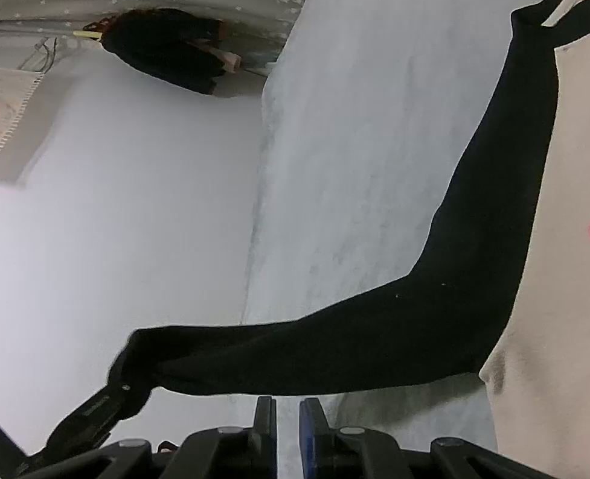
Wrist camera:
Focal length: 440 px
depth of the surface at (291, 84)
Answer in meters. No need to be exact.
Answer:
1.2 m.
How far away does the surface at (123, 283) sit from the point where this was shot (meters)? No need to be exact.
Answer:
Approximately 2.1 m.
Tell me the distance from the viewpoint to the surface at (240, 233). Answer in meters. No need to be exact.
Answer:
2.4 m or so.
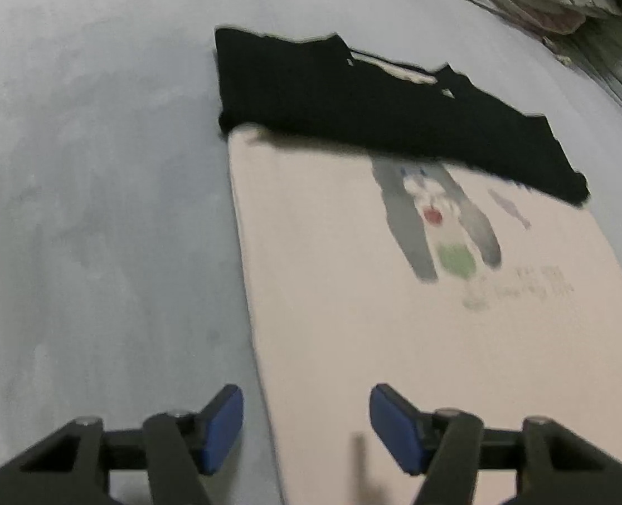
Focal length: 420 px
depth of the surface at (558, 209)
Answer in meters. No need to be exact.
Answer:
0.4 m.
How far away does the surface at (483, 395) sit from the point where this was shot (meters)? No need to be exact.
Answer:
Approximately 0.2 m.
Tell me the distance from the viewpoint to the surface at (11, 150). Answer in meters. No need to be exact.
Answer:
0.2 m or so.
